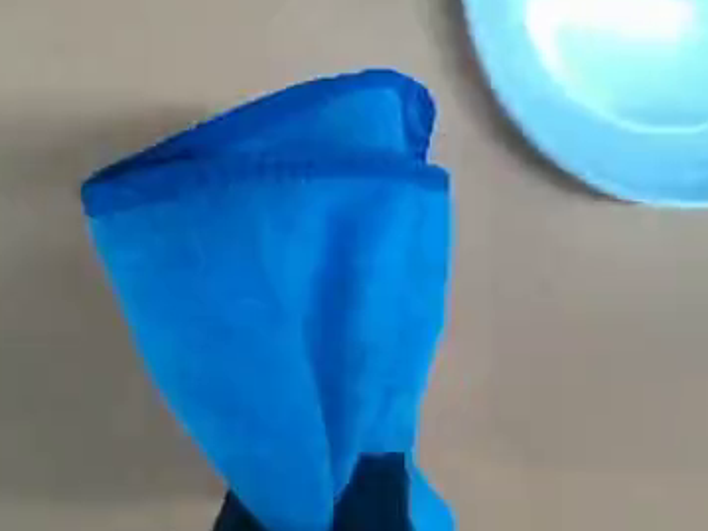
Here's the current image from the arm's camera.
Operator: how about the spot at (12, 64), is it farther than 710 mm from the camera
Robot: no
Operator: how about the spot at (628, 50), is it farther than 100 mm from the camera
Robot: yes
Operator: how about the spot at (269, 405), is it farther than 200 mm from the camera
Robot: no
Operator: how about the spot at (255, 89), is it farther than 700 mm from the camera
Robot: no
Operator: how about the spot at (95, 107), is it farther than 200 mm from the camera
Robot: yes
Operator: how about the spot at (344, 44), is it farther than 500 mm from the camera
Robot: no
